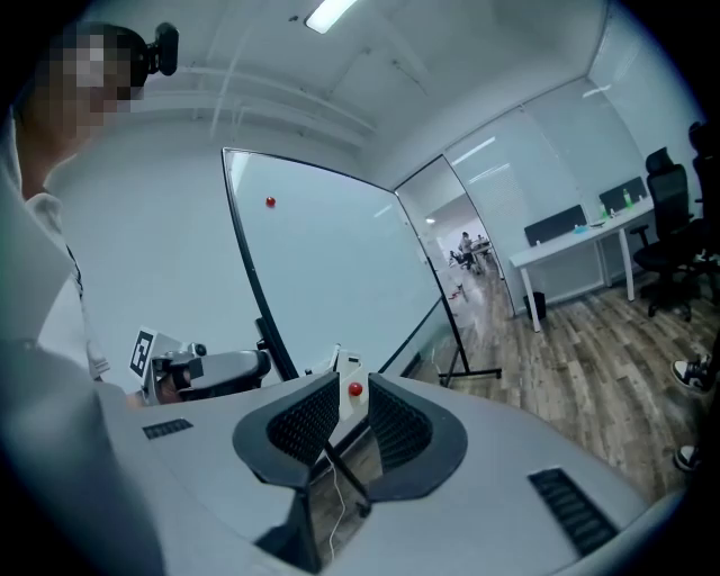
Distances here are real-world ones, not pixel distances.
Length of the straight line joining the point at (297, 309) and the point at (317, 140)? 288.2 cm
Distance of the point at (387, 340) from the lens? 64.1 cm
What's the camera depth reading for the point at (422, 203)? 240.0 cm
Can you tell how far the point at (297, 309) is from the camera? 44.5 cm
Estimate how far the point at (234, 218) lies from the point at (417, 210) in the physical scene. 270.6 cm
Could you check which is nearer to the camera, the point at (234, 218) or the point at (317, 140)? the point at (234, 218)
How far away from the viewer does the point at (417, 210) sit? 250.8 cm
